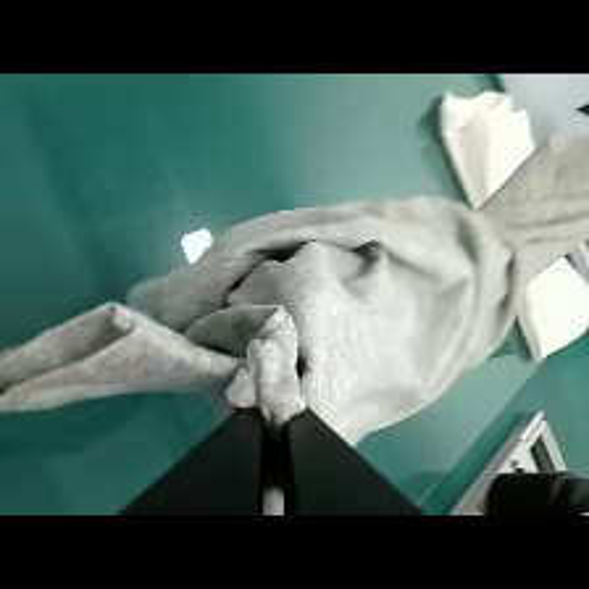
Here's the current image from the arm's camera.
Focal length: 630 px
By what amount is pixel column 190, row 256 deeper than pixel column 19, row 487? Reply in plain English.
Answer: Pixel column 190, row 256 is 12.5 cm farther back.
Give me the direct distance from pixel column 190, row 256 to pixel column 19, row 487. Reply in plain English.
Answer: They're about 21.3 cm apart.
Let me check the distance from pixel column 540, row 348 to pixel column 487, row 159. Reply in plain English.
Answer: I get 24.3 cm.
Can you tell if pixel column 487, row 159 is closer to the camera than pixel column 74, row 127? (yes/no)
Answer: no
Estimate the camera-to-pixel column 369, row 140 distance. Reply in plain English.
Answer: It's 69.1 cm away.
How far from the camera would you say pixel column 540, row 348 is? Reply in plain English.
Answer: I'd estimate 78.2 cm.
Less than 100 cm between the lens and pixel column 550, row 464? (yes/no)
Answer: yes
